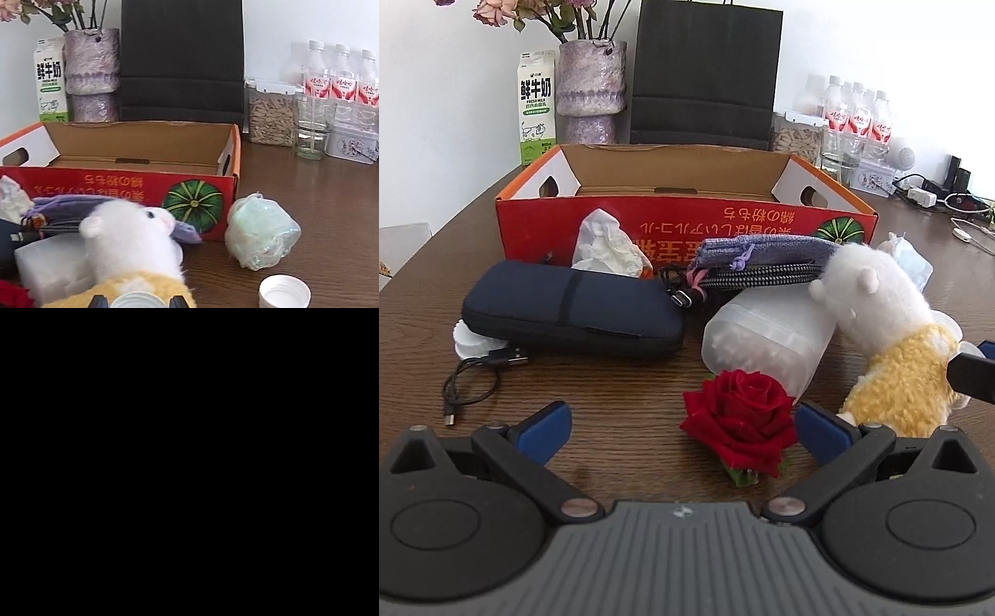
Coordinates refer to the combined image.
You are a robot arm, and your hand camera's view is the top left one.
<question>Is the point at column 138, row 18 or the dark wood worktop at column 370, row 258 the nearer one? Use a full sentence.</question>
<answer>Depth-wise, of the point at column 138, row 18 and the dark wood worktop at column 370, row 258, the nearer is the dark wood worktop at column 370, row 258.</answer>
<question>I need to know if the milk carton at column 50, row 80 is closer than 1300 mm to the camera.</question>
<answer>Yes.</answer>
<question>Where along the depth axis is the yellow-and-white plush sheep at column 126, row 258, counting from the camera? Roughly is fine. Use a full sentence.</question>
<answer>The range from the camera to the yellow-and-white plush sheep at column 126, row 258 is 196 mm.</answer>
